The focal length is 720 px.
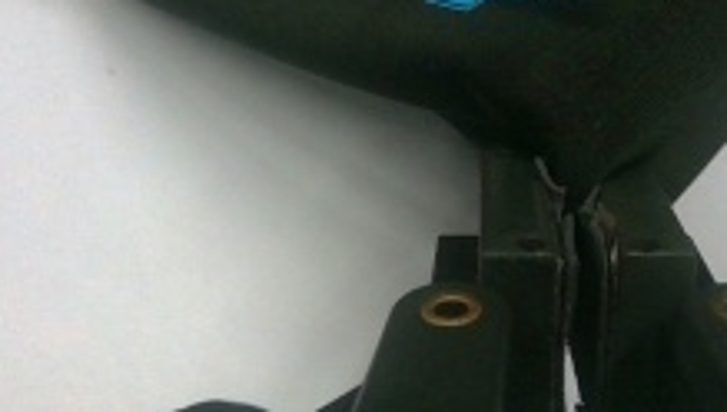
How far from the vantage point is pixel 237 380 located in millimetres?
160

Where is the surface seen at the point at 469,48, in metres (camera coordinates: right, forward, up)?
(0.021, 0.139, 0.031)

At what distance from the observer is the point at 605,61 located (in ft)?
0.383

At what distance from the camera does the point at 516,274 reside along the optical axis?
8.0 cm

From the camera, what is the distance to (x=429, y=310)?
7.6 centimetres

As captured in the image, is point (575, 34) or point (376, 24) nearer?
point (575, 34)

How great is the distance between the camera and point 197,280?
0.174m

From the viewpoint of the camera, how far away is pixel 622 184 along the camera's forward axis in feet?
0.305

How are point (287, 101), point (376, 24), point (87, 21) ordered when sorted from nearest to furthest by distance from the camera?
1. point (376, 24)
2. point (287, 101)
3. point (87, 21)

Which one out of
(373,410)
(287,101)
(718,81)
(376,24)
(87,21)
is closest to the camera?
(373,410)

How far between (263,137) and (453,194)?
52 mm

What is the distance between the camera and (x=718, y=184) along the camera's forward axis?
0.148m

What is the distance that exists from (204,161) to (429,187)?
5.8cm

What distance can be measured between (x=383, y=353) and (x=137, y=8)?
178 millimetres

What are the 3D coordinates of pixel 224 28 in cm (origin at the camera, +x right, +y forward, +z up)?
(-3.4, 19.0, 4.5)

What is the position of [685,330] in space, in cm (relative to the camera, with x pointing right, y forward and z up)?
(3.3, 7.0, -1.3)

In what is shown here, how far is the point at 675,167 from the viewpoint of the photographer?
11.6 cm

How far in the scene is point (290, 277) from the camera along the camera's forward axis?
0.167 metres

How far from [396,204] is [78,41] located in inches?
4.40

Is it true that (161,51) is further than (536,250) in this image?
Yes

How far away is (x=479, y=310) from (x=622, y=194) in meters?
0.029

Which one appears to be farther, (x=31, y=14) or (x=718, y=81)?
(x=31, y=14)
